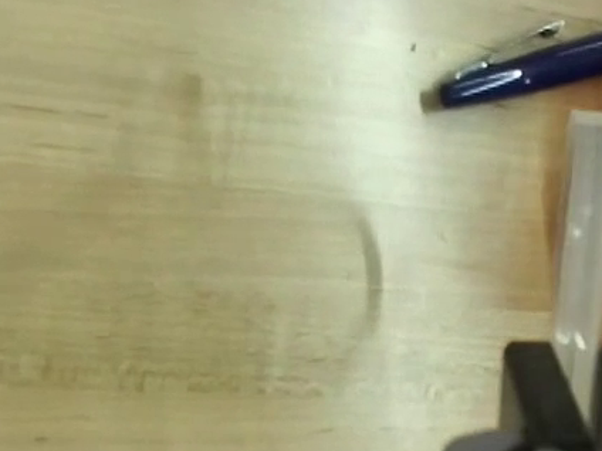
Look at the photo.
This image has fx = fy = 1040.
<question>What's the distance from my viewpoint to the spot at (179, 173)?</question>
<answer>Estimated at 261 mm.</answer>
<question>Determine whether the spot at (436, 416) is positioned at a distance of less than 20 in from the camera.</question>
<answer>Yes.</answer>
